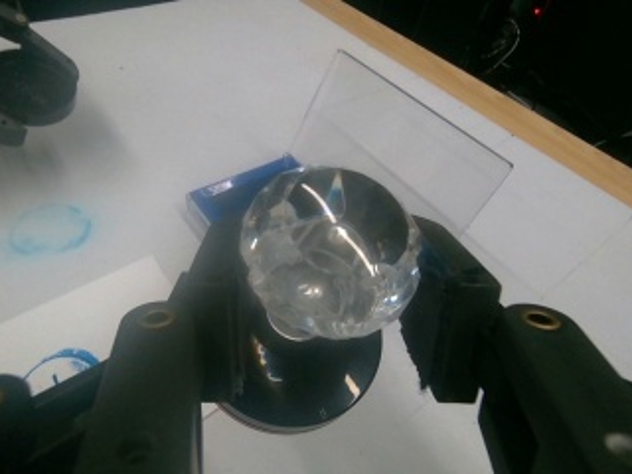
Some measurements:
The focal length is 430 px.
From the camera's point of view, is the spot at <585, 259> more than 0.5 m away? Nope
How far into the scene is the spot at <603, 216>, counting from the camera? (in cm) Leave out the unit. 35.9
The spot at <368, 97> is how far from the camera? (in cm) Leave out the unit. 27.8
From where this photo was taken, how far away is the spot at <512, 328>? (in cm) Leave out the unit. 7.0
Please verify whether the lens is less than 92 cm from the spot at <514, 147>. Yep
